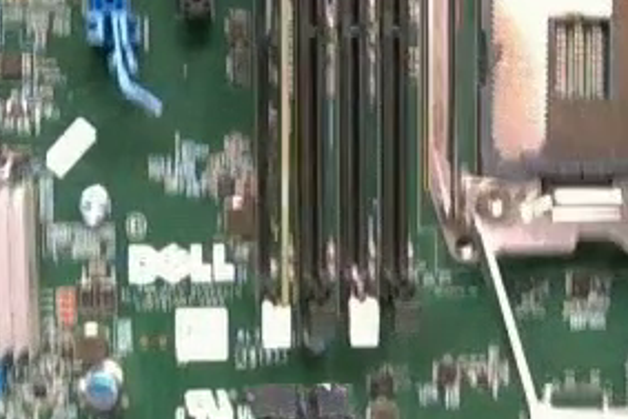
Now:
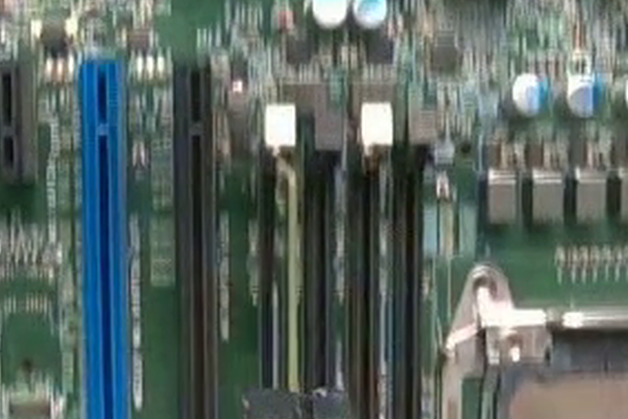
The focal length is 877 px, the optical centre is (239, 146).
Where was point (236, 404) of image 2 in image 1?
out of view
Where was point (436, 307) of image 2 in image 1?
out of view
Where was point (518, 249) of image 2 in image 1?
out of view
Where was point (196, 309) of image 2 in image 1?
out of view
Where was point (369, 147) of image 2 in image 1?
out of view
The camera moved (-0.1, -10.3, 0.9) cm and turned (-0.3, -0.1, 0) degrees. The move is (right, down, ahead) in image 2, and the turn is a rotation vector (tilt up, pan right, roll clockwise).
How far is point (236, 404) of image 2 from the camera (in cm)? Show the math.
In image 1: out of view, so can't triangulate
Estimated depth ~ 20.6 cm
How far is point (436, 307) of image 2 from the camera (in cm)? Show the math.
In image 1: out of view, so can't triangulate
Estimated depth ~ 20.7 cm
